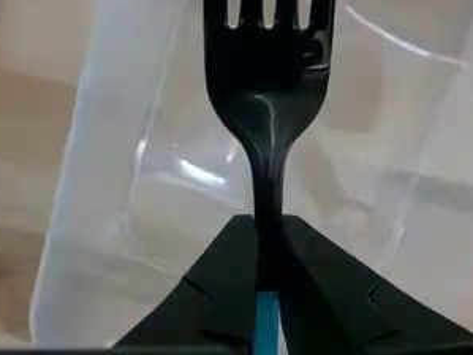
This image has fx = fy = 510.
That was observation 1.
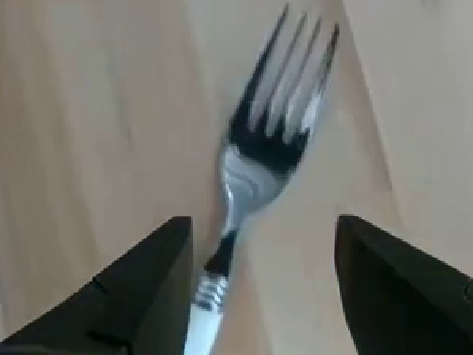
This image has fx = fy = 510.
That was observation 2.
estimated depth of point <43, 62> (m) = 0.16
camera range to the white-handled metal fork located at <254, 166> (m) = 0.15
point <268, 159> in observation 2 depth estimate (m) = 0.15
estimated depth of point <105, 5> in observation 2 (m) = 0.16
